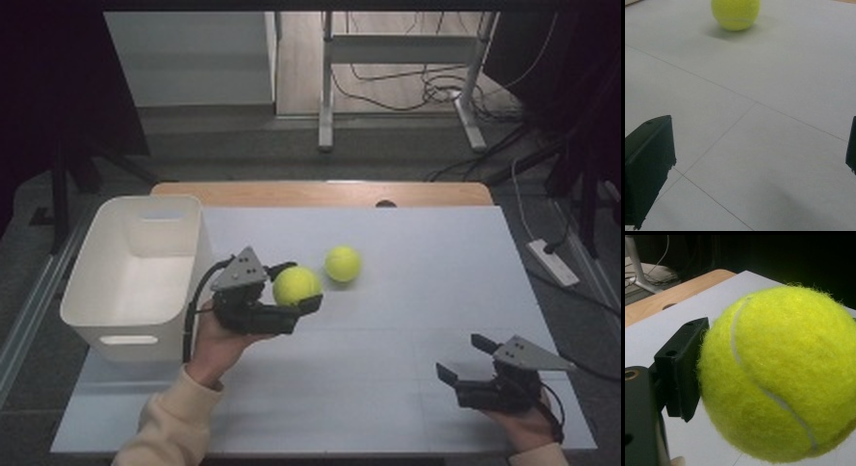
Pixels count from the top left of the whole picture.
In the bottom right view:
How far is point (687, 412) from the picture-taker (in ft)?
0.284

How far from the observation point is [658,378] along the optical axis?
0.082 metres

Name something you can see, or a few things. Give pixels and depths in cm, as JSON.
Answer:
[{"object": "held tennis ball", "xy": [785, 372], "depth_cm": 6.5}]

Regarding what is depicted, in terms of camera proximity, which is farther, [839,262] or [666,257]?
[666,257]

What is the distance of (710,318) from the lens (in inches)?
16.69

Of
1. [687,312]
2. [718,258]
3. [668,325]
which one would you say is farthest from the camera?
[718,258]

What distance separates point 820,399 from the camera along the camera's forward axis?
0.064 m

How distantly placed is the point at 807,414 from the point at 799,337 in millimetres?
25

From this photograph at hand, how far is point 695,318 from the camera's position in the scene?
16.60 inches

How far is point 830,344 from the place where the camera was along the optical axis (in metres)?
0.066

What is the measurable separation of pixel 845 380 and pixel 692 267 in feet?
6.318

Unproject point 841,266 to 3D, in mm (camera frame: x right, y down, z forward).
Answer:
(489, -410, 958)

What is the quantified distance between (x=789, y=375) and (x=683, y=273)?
205.3cm

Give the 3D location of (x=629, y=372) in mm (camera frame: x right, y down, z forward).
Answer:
(-39, 8, 78)

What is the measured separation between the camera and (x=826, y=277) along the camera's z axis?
1042mm

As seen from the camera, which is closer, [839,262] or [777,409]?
[777,409]

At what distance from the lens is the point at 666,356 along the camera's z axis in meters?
0.079
